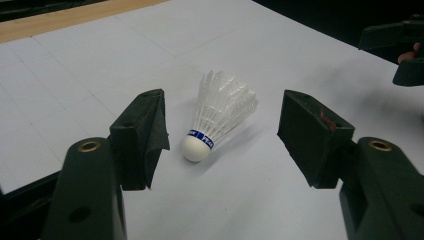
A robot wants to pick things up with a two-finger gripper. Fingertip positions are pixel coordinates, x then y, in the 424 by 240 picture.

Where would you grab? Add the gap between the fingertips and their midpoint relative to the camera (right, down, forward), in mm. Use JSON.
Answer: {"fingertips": [[194, 85], [237, 129]], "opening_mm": 68, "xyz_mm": [2, -14, 209]}

